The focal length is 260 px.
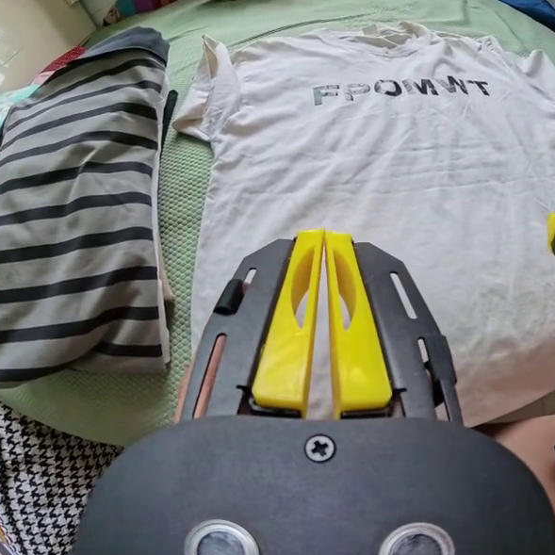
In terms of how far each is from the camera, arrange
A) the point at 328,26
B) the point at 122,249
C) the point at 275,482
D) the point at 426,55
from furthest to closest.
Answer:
the point at 328,26
the point at 426,55
the point at 122,249
the point at 275,482

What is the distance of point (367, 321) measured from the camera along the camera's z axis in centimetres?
8.0

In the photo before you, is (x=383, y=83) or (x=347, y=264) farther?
(x=383, y=83)

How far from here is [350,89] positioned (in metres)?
0.307

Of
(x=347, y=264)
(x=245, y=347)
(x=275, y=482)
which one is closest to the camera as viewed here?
(x=275, y=482)

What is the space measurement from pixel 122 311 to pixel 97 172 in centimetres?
13.0

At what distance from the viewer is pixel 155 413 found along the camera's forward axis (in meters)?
0.251

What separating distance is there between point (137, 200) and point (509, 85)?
557 millimetres

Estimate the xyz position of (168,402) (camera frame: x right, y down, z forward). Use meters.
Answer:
(-0.116, 0.129, 0.250)

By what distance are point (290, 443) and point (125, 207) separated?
243mm

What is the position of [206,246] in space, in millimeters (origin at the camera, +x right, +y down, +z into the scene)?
(-75, -32, 276)

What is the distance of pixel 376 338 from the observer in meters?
0.075

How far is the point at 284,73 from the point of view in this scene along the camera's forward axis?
33.7 cm

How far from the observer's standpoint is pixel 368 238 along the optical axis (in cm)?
23.6

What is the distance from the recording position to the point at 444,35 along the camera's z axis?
32.9 centimetres

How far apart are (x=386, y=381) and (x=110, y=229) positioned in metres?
0.246

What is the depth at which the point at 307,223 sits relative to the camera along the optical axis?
0.852 ft

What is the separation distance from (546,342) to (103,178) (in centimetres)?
45.6

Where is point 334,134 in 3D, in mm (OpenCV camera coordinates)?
(65, -175, 287)

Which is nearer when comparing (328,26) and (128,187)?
(128,187)

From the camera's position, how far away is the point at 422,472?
0.042 metres

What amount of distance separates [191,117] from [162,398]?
1.175ft

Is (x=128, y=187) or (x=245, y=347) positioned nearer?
(x=245, y=347)
